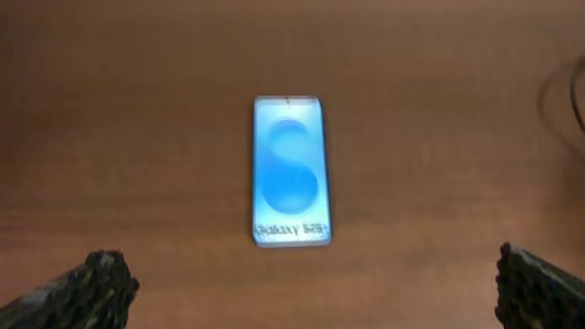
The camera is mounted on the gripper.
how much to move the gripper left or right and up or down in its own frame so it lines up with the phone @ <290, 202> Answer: 26 millimeters to the left, 155 millimeters down
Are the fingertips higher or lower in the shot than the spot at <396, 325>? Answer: higher
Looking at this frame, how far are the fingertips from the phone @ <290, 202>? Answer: 287 millimeters
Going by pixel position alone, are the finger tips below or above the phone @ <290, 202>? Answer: below
